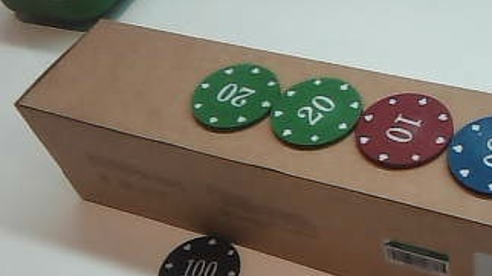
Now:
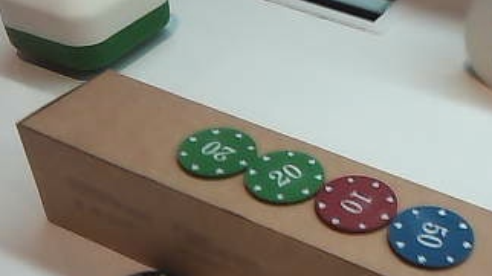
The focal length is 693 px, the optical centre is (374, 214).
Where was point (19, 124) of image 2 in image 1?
[16, 104]
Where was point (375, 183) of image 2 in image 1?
[422, 100]
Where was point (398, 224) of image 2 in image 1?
[457, 147]
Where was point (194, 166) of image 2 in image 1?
[213, 119]
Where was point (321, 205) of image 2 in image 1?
[363, 139]
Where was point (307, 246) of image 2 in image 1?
[357, 193]
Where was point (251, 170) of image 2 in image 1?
[276, 111]
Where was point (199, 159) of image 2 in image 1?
[216, 108]
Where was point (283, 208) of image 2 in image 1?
[321, 151]
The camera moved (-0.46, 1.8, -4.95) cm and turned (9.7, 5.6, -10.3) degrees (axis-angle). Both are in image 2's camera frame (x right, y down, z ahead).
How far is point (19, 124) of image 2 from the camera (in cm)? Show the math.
Same point in image 1: (16, 104)
Lens distortion: small
With the camera's turn undone = (16, 104) rotated by (-9.7, -5.6, 10.3) degrees = (-49, 149)
Parallax in x = -49 - 19 = -68 px
Pixels from centre = -49 - 374 = -423 px
Depth = (focal length × move right - pixels from centre × move ahead) / parallax = (693 × (-0.46) - (-423) × (-4.95)) / (-68) = (-318.78 - 2093.85) / (-68) = -2412.63 / (-68) = 35.5 cm
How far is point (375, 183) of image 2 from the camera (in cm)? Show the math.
Same point in image 1: (422, 100)
Lens distortion: small
With the camera's turn undone = (422, 100) rotated by (-9.7, -5.6, 10.3) degrees = (363, 222)
Parallax in y = 222 - 183 = 39 px
Pixels from centre = 222 - 214 = 8 px
Depth = (focal length × move down - pixels from centre × move ahead) / parallax = (693 × 1.8 - 8 × (-4.95)) / 39 = (1247.4 - (-39.6)) / 39 = 1287 / 39 = 33.0 cm
